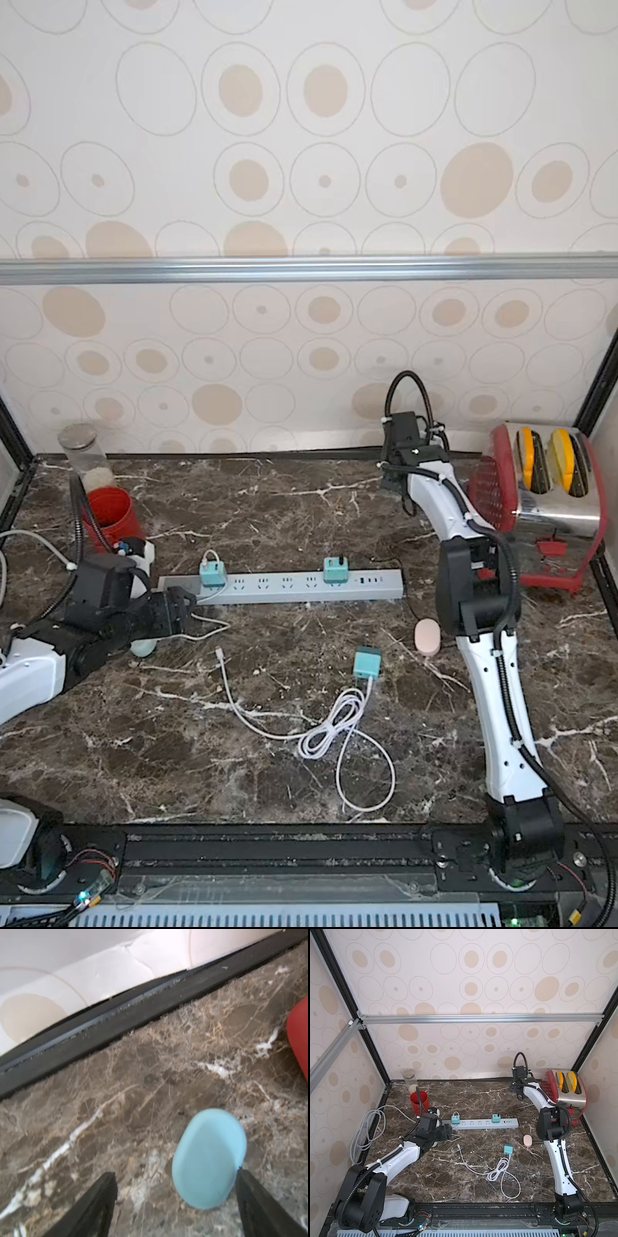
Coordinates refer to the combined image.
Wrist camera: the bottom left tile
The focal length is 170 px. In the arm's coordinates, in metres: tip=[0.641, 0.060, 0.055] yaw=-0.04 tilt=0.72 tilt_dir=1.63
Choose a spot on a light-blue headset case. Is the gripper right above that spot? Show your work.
Light-blue headset case: pixel (210, 1158)
Going straight down, the gripper lands at: (178, 1176)
Error right in the picture ≈ 0.020 m
Error up in the picture ≈ 0.010 m
Picture right, in the arm's axes = (cos(yaw), sin(yaw)) = (cos(-0.04), sin(-0.04)) = (0.999, -0.040)
Picture up, in the arm's axes = (-sin(yaw), cos(yaw)) = (0.040, 0.999)
Move = error right · picture right + error up · picture up = 0.020 · (0.999, -0.040) + 0.010 · (0.040, 0.999) = (0.020, 0.009) m
Goal = tip + move = (0.641, 0.060) + (0.020, 0.009) = (0.661, 0.069) m
Length of the move = √(0.020² + 0.009²) = 0.022 m
Lined up (within 0.02 m)? 0.022 ≥ 0.02, so no
